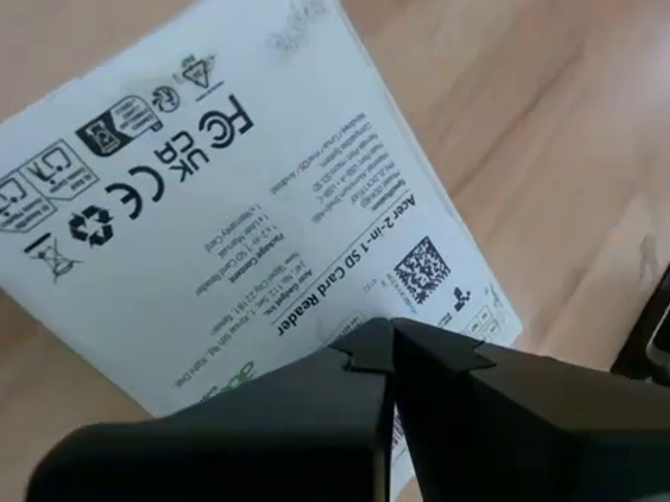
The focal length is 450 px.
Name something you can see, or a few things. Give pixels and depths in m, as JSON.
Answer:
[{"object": "white printed box", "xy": [214, 209], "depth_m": 0.079}]

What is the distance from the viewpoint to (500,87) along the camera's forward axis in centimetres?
10.9

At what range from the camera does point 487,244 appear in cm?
11.2

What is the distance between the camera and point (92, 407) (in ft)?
0.257

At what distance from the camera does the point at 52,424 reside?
7.6cm

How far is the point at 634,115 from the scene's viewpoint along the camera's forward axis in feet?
0.428

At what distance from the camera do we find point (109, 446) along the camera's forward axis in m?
0.036

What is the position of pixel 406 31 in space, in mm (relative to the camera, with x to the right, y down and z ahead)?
(16, -47, 97)

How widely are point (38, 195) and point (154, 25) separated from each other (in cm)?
3.5

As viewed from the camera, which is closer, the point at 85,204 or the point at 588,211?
the point at 85,204

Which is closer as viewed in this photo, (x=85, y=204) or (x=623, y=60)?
(x=85, y=204)

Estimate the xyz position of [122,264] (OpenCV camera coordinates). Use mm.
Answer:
(-34, 2, 73)

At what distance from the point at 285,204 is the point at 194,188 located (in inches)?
0.64

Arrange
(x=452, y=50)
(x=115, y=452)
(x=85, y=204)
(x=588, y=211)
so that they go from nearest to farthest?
(x=115, y=452)
(x=85, y=204)
(x=452, y=50)
(x=588, y=211)

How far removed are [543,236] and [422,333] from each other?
0.182 feet

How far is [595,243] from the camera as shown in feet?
0.422

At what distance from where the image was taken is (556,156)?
0.119 meters
